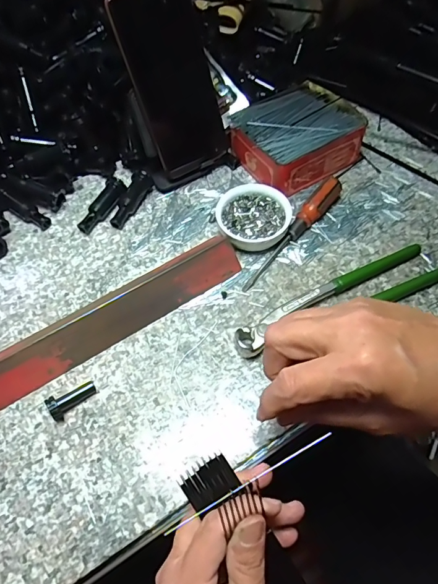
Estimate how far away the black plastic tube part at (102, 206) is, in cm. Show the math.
Edge pixels: (121, 180), (83, 233)
True size parallel to the image plane ≈ 6.8 cm
Apparent size = √((121 − 83)² + (233 − 180)²) = 65 px
Focal length ≈ 420 px
Distance from the camera = focal length × true size ÷ apparent size = 420 × 6.8 ÷ 65 = 43.9 cm
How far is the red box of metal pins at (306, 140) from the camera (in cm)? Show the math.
Edge pixels: (243, 167), (358, 109)
True size parallel to the image plane ≈ 14.2 cm
Apparent size = √((358 − 243)² + (167 − 109)²) = 129 px
Distance from the camera = focal length × true size ÷ apparent size = 420 × 14.2 ÷ 129 = 46.2 cm
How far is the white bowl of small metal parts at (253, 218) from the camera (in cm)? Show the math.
Edge pixels: (215, 218), (292, 218)
True size parallel to the image plane ≈ 7.7 cm
Apparent size = 292 − 215 = 77 px
Distance from the camera = focal length × true size ÷ apparent size = 420 × 7.7 ÷ 77 = 42.0 cm
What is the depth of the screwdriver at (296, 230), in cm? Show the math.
Edge pixels: (339, 182), (243, 288)
True size parallel to the image plane ≈ 14.0 cm
Apparent size = √((339 − 243)² + (288 − 182)²) = 143 px
Distance from the camera = focal length × true size ÷ apparent size = 420 × 14.0 ÷ 143 = 41.1 cm
